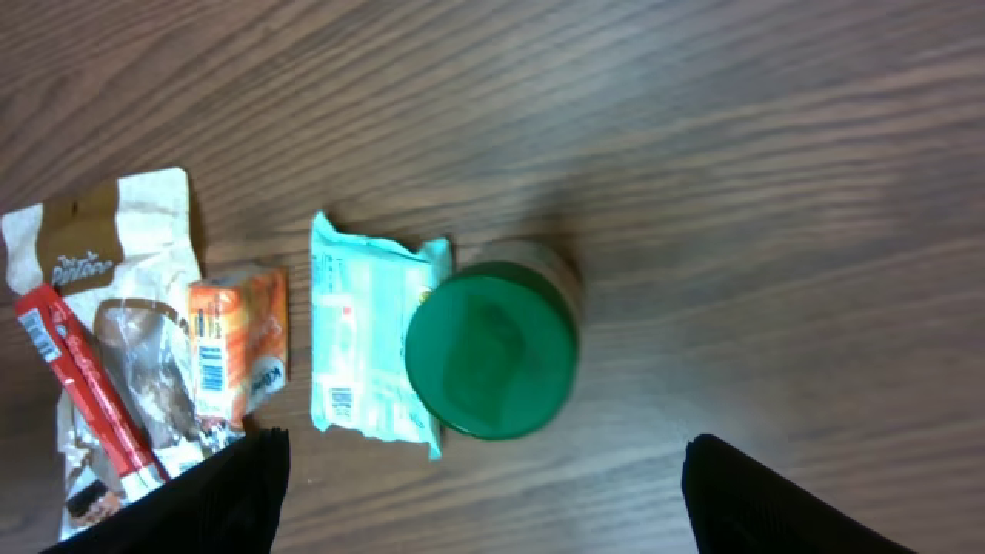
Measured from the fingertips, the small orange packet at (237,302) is 20 centimeters away.
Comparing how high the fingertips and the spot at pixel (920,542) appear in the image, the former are higher.
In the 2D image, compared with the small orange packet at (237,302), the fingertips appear lower.
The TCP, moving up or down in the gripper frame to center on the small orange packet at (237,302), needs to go 4 centimeters down.
